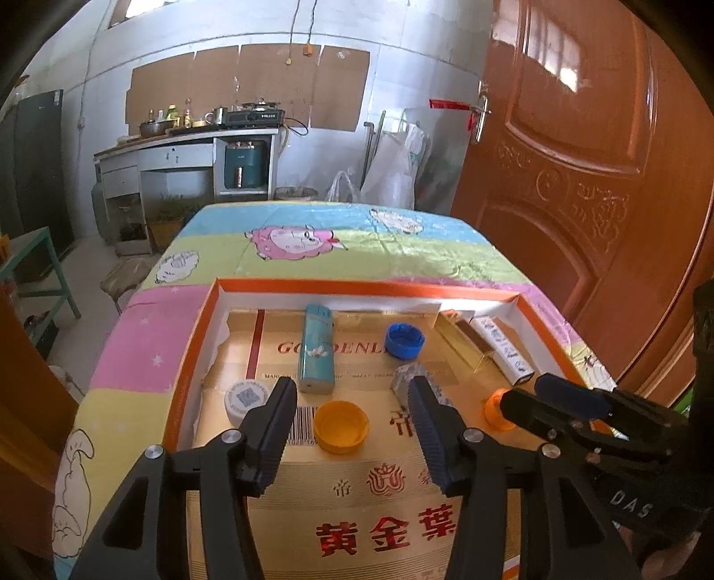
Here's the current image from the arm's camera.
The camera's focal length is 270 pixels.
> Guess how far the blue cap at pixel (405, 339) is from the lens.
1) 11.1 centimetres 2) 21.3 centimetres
2)
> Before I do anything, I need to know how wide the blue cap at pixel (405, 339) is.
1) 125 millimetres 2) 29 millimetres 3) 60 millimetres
2)
